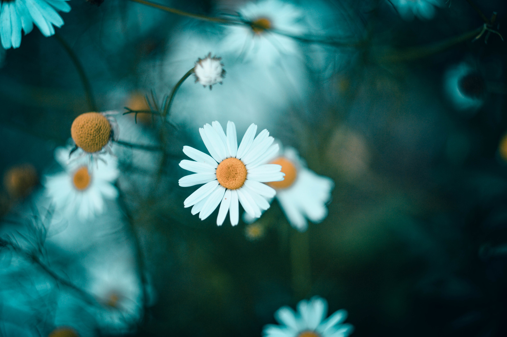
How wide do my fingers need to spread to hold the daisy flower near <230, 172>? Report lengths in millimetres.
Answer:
24 millimetres.
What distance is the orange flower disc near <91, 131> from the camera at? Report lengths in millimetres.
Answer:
73 millimetres.
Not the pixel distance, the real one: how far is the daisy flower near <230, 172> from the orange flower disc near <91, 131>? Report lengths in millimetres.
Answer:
35 millimetres.
